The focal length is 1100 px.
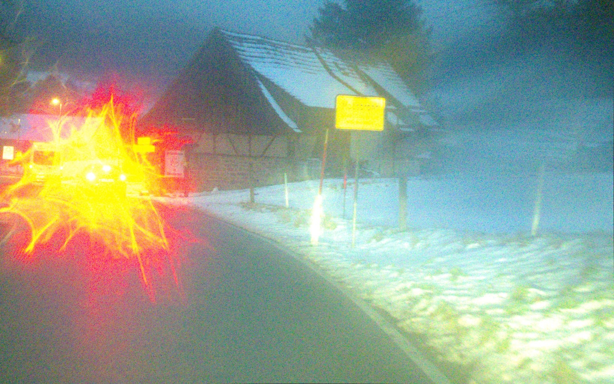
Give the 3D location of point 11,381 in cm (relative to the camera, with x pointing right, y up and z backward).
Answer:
(-214, -140, -800)

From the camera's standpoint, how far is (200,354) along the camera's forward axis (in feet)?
30.0

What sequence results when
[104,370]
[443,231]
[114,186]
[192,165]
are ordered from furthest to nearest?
[192,165], [114,186], [443,231], [104,370]

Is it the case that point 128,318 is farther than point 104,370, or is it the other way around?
point 128,318

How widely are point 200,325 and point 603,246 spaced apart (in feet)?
16.5

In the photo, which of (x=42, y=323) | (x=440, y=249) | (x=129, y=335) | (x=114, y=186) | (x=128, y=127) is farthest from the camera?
(x=128, y=127)

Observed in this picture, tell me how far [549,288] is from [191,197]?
43.9 m

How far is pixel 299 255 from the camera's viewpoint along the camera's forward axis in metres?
20.7

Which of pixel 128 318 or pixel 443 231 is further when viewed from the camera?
pixel 443 231

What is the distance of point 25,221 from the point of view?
97.3 feet

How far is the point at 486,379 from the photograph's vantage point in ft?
25.6

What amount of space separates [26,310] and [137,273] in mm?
3799

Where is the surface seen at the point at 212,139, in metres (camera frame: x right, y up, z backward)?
(-4.82, 2.54, -57.19)

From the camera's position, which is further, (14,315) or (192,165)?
(192,165)

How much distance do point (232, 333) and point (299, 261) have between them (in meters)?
7.72

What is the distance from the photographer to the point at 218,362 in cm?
872

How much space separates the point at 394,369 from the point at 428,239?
10.9 metres

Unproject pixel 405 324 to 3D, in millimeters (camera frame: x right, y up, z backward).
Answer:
(989, -1340, -10844)

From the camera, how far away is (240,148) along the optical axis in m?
56.6

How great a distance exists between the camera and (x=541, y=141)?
67.4 metres

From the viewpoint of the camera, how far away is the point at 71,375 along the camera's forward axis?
8288 millimetres

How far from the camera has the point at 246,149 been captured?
5657cm

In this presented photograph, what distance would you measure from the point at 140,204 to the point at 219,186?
522 centimetres
